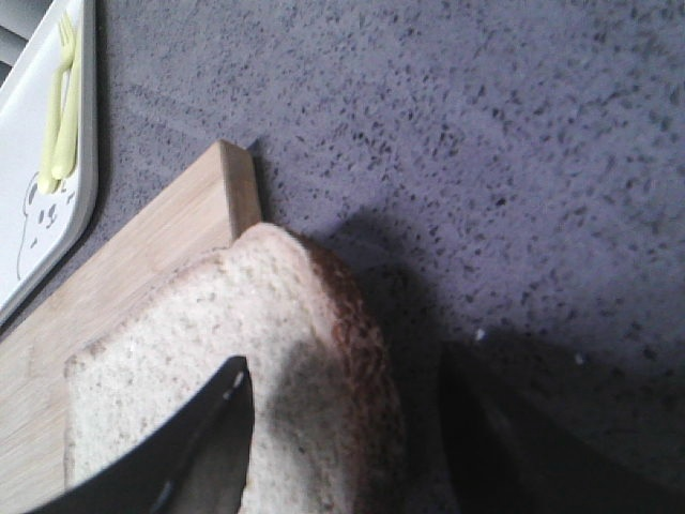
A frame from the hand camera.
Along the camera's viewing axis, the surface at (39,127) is 43cm out.
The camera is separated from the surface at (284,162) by 20cm.
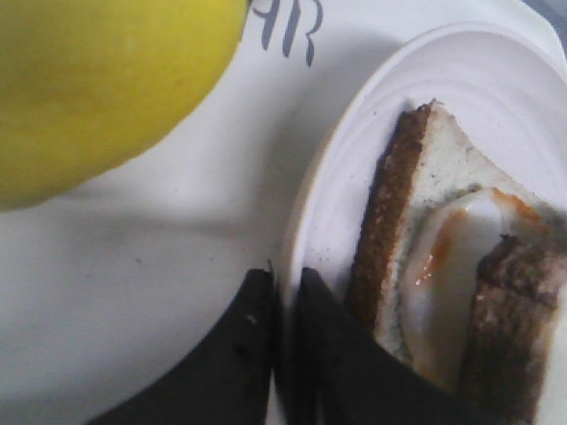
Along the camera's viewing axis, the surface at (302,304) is 11cm out.
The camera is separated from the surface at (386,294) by 15cm.
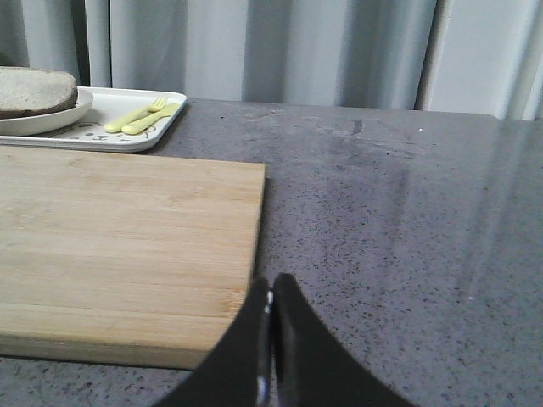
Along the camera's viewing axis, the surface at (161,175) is 37cm out.
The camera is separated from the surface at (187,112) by 63cm.
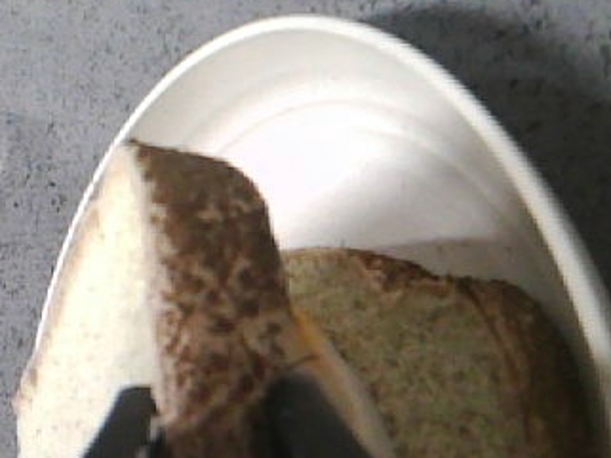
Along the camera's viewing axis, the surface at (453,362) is 14cm out.
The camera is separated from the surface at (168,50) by 26cm.
